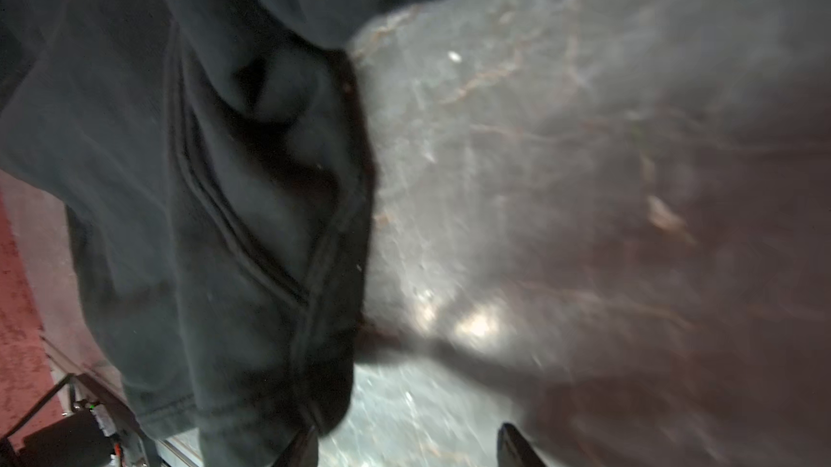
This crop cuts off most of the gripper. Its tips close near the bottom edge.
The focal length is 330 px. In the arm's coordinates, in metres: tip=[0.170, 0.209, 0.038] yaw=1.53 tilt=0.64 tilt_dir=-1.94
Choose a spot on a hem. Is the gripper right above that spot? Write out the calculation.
Hem: at (259, 434)
Where the gripper would land: (440, 394)
Gap right in the picture ~ -0.040 m
Gap up in the picture ~ -0.003 m
Picture right, in the arm's axes = (cos(yaw), sin(yaw)) = (cos(1.53), sin(1.53)) = (0.041, 0.999)
Picture up, in the arm's axes = (-sin(yaw), cos(yaw)) = (-0.999, 0.041)
Move = gap right * picture right + gap up * picture up = -0.040 * (0.041, 0.999) + (-0.003) * (-0.999, 0.041) = (0.001, -0.040) m
Target = tip + move = (0.170, 0.209) + (0.001, -0.040) = (0.171, 0.169) m
Distance to move = sqrt(0.001**2 + (-0.040)**2) = 0.040 m
Lined up (within 0.02 m)? 0.040 >= 0.02, so no
